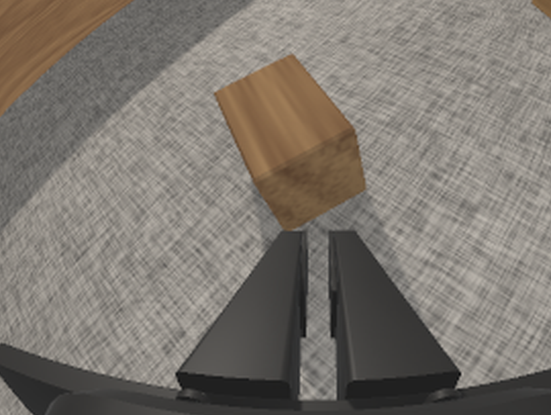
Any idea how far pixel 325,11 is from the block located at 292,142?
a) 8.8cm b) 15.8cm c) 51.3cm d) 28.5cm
b
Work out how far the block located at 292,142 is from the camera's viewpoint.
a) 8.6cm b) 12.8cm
b
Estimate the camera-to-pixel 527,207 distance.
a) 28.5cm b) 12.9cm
b
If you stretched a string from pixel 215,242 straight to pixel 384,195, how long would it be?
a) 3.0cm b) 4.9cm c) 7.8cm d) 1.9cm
c
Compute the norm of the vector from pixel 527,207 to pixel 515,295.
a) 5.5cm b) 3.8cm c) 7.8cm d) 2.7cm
b
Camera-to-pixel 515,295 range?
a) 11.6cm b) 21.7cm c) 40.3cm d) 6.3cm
a
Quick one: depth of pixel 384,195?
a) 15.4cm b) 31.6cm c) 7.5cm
a
